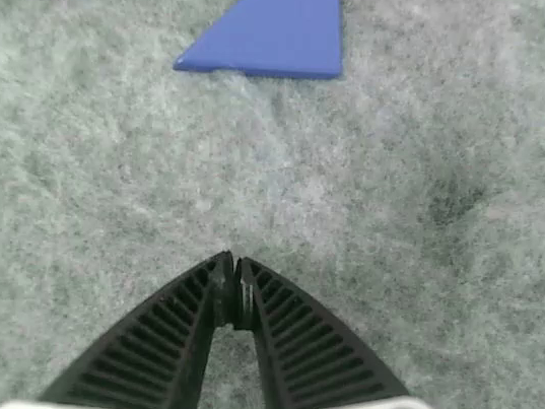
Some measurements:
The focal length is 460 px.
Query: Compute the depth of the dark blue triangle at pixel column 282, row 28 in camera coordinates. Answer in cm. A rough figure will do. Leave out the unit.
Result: 13
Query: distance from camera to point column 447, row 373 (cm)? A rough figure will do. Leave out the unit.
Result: 15
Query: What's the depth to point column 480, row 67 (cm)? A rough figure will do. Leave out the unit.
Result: 15
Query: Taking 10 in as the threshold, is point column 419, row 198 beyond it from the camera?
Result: no
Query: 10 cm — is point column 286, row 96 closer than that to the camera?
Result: no
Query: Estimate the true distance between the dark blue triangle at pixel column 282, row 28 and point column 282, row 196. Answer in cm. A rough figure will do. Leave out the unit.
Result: 5
